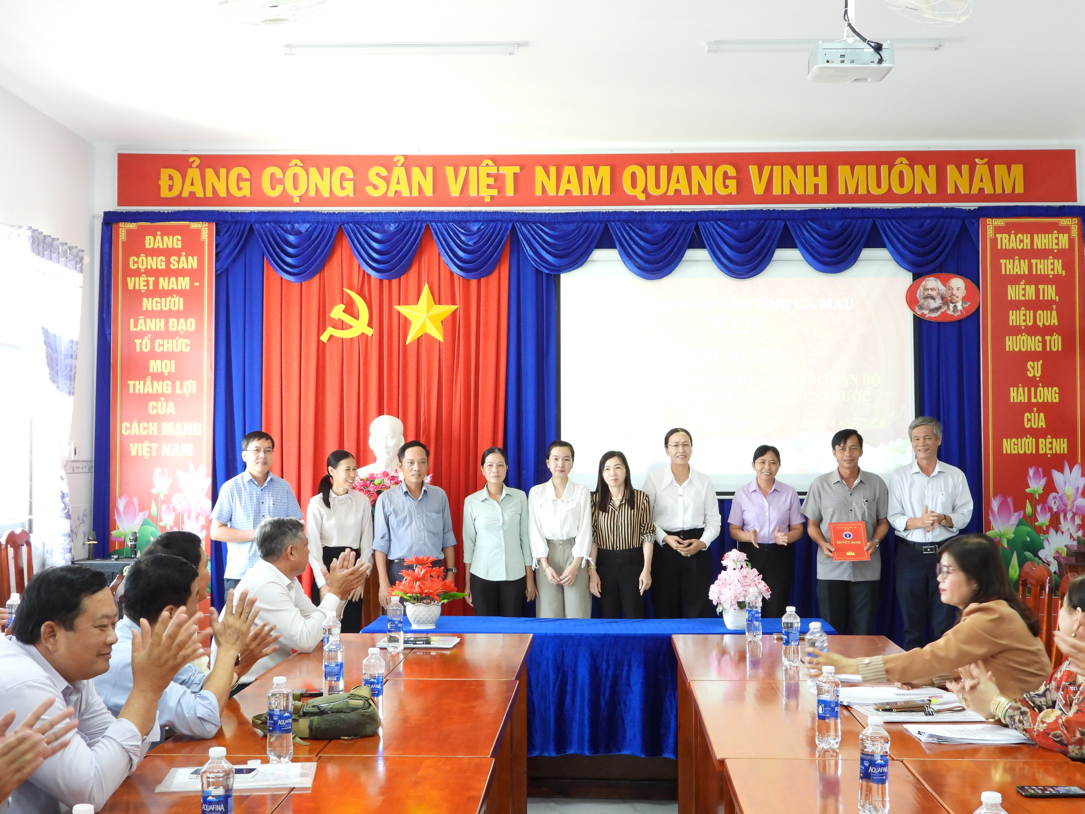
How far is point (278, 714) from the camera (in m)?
3.450
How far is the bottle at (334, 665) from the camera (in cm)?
437.0
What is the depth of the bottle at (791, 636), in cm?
512.2
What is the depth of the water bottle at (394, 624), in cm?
524.3
